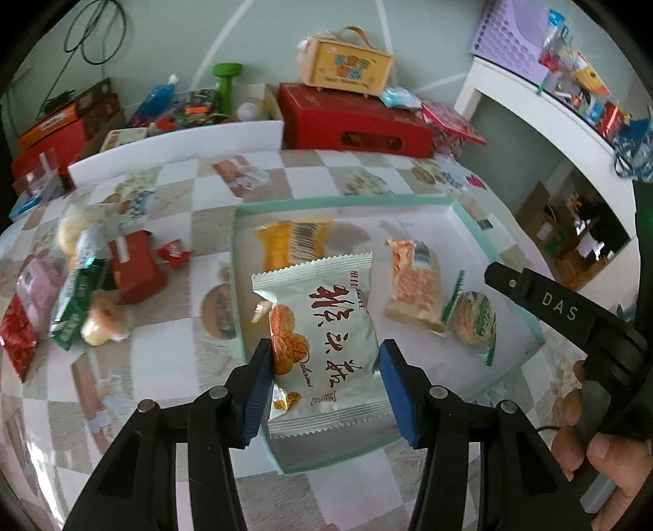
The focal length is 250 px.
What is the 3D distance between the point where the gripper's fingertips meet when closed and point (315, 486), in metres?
0.113

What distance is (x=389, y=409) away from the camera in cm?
11.8

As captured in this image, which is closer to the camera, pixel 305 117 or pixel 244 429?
pixel 244 429

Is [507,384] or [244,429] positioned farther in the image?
[507,384]

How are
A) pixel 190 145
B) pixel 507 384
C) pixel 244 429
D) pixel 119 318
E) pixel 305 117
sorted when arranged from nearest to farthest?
pixel 244 429 < pixel 119 318 < pixel 507 384 < pixel 190 145 < pixel 305 117

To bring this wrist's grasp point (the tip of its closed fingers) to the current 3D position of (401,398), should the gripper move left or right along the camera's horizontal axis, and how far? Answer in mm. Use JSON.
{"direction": "right", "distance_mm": 28}

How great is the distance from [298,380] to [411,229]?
0.815 feet

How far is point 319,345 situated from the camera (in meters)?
0.113

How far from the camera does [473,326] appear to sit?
0.639ft

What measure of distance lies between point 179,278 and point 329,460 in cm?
19.9

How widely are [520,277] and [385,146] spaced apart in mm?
458

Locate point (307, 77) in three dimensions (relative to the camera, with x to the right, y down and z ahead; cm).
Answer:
(-4.3, -48.0, 44.8)

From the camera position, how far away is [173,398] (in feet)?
0.496

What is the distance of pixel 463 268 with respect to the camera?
0.902ft

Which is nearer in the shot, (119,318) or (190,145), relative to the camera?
(119,318)

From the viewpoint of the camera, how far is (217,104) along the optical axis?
455 millimetres

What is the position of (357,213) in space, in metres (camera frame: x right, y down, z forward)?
(0.038, -0.080, 0.285)

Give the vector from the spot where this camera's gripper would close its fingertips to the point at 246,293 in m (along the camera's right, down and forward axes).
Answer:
(-0.067, -0.024, 0.075)

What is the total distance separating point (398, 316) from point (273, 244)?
11.4 cm

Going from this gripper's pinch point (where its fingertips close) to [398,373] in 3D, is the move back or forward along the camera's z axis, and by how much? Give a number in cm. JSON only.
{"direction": "back", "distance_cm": 4.1}

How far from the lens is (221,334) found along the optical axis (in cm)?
18.9

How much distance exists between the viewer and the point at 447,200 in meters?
0.312

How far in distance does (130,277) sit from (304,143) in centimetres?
38.3

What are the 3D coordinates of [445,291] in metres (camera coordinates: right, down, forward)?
(0.130, 0.011, 0.249)

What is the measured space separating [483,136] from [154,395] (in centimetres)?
124.6

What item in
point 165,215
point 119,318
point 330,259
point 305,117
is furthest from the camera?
point 305,117

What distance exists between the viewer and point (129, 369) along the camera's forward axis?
0.497 feet
